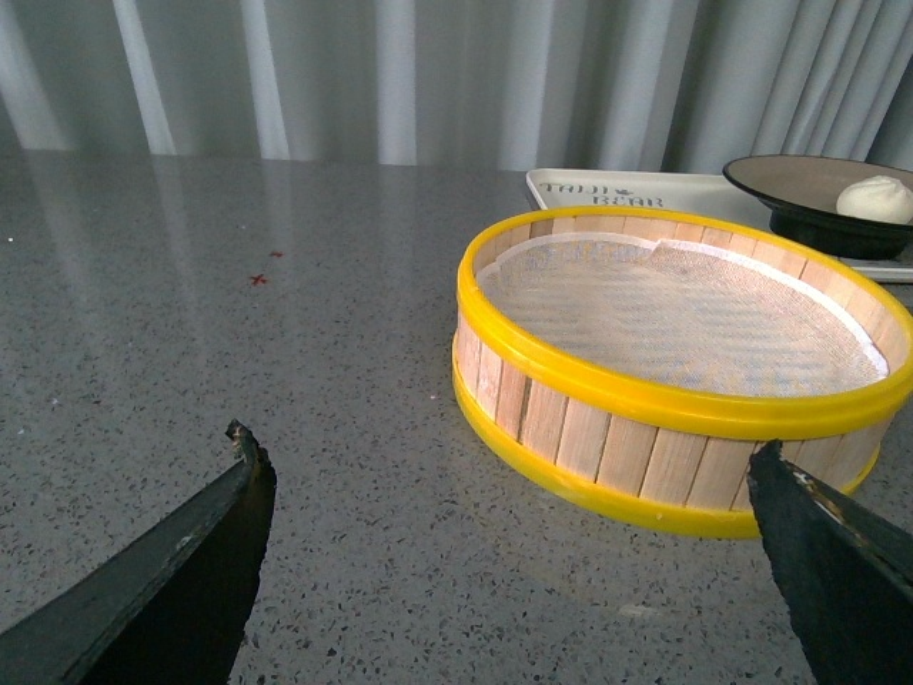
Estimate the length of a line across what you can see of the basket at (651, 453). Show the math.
Real size ≈ 18.3 cm
Edge pixels: (457, 328), (892, 415)
Apparent size = sqrt((892 - 457)^2 + (415 - 328)^2) = 444 px
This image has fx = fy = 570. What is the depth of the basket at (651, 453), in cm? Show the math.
Depth = focal length * real size / apparent size = 570 * 18.3 / 444 = 23.5 cm
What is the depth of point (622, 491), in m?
0.232
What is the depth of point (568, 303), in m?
0.345
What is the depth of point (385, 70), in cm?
65.6
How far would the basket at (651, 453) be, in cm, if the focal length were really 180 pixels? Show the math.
Depth = focal length * real size / apparent size = 180 * 18.3 / 444 = 7.4 cm
